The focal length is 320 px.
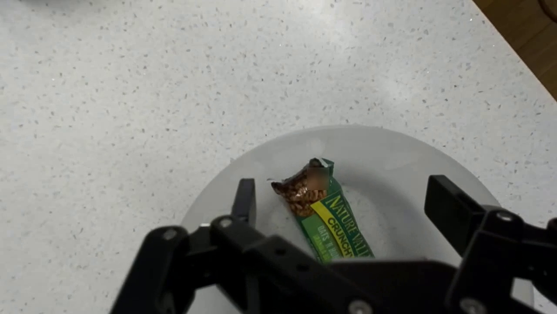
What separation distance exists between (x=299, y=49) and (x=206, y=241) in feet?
0.58

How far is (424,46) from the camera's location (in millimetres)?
240

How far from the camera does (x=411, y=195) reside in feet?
0.78

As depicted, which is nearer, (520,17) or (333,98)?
(333,98)

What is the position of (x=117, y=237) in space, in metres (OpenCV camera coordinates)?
(-0.139, 0.070, 0.268)

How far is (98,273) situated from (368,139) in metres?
0.25

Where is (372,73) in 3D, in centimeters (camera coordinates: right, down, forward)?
(7.0, -6.1, 24.4)

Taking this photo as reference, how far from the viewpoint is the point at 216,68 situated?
0.820 ft

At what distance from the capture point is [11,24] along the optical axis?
0.835ft

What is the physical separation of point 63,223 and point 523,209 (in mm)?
373

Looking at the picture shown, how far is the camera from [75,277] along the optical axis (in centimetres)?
27.4

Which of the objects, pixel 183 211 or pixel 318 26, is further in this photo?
pixel 183 211

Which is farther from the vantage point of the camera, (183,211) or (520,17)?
(520,17)

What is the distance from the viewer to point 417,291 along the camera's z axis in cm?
8.2

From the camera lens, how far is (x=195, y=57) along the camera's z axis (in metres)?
0.25

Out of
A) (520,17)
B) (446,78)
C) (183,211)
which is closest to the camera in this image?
(446,78)

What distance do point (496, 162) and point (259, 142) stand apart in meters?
0.18

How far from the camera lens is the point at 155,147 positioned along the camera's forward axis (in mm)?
259

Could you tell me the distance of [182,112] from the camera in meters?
0.26

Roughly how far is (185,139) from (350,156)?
13.1 centimetres

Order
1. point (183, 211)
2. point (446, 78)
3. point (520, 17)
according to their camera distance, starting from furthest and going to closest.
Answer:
1. point (520, 17)
2. point (183, 211)
3. point (446, 78)

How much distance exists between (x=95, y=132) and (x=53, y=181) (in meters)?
0.06

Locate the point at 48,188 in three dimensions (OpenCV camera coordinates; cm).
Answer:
(-19.5, 2.9, 26.7)
